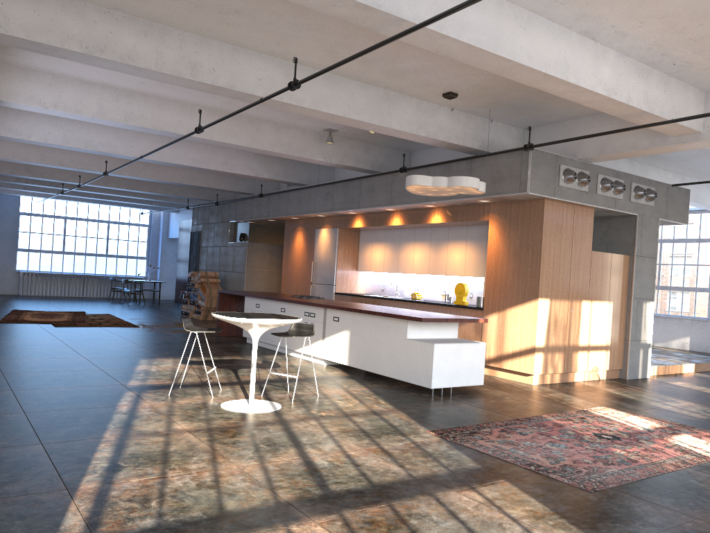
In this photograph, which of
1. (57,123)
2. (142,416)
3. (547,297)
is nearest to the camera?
(142,416)

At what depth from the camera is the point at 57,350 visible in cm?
939

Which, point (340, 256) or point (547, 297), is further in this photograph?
point (340, 256)

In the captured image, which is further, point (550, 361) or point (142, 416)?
point (550, 361)

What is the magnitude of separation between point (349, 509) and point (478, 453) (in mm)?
1732

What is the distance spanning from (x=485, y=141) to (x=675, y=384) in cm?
494

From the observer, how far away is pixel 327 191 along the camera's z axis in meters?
12.8

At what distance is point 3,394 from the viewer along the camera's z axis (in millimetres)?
6226

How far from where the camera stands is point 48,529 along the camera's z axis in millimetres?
3204

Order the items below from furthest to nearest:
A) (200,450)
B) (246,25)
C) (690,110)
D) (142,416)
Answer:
(690,110) > (246,25) > (142,416) > (200,450)

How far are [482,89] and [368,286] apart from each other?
21.0 ft

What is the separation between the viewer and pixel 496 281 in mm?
9537

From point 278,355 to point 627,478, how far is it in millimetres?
6749

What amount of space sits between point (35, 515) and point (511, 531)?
266 centimetres

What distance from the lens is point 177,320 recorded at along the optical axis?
15.7m

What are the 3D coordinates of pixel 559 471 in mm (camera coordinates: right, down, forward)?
(1387, 1484, 4761)

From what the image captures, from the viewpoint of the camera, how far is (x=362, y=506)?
3796 millimetres

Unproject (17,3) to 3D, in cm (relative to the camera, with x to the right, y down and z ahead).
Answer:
(-342, -260, 578)

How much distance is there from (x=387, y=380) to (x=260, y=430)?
3.30 metres

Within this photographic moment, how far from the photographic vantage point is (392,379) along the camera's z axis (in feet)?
28.3

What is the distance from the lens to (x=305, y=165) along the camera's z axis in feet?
46.5

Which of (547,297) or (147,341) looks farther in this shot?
(147,341)

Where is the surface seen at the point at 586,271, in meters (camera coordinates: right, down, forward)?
(3.18, -0.14, 9.50)
